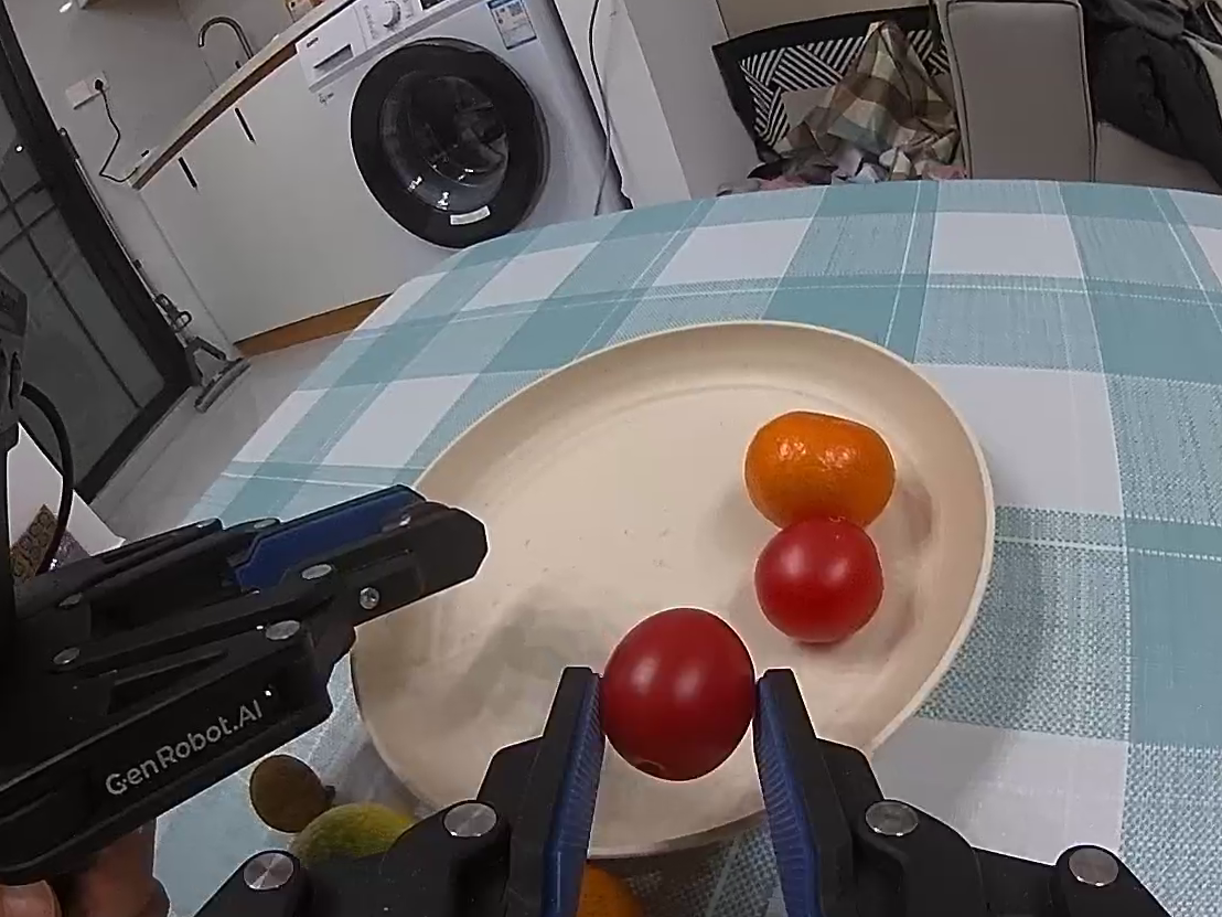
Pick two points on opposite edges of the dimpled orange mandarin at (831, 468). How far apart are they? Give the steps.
Actual size ≈ 4.3 cm
Opposite edges: (743, 468), (896, 468)
Apparent size = 896 − 743 = 153 px
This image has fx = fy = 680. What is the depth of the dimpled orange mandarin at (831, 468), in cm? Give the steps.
Depth = focal length × actual size / apparent size = 680 × 4.3 / 153 = 19.1 cm
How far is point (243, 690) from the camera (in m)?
0.089
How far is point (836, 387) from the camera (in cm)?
23.2
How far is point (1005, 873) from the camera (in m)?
0.066
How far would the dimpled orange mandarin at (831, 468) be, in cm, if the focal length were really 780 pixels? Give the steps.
Depth = focal length × actual size / apparent size = 780 × 4.3 / 153 = 21.9 cm
